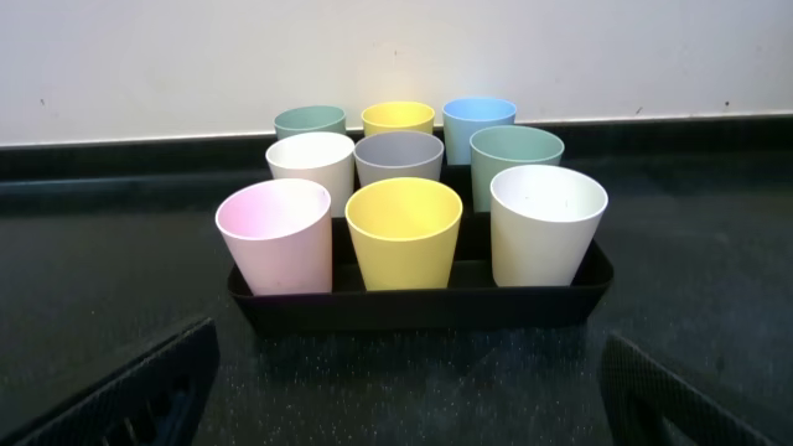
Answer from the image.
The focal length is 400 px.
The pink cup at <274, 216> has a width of 65 mm.
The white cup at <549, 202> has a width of 64 mm.
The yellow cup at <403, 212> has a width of 65 mm.
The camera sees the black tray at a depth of 263 mm.
